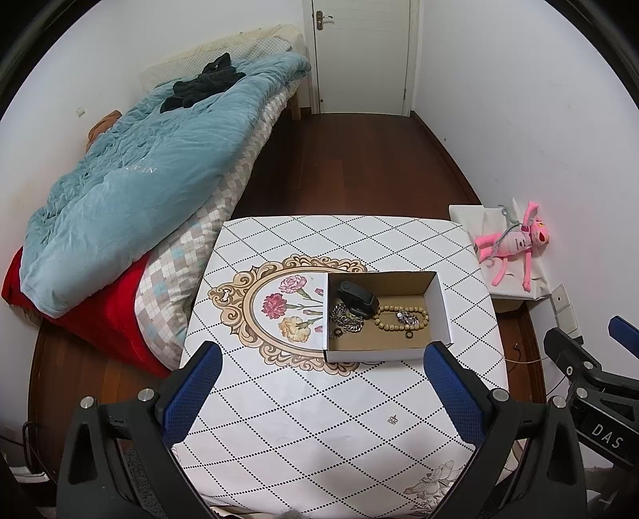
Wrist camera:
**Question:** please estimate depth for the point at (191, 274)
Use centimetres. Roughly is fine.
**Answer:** The point at (191, 274) sits about 47 cm away.

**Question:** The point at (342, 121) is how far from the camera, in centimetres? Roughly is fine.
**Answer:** About 179 cm from the camera.

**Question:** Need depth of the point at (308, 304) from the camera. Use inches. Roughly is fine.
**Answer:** About 16 in.

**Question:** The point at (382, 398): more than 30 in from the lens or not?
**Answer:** no

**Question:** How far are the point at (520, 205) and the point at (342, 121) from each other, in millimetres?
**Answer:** It's about 1585 mm.

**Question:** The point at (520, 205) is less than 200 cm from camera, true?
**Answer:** yes

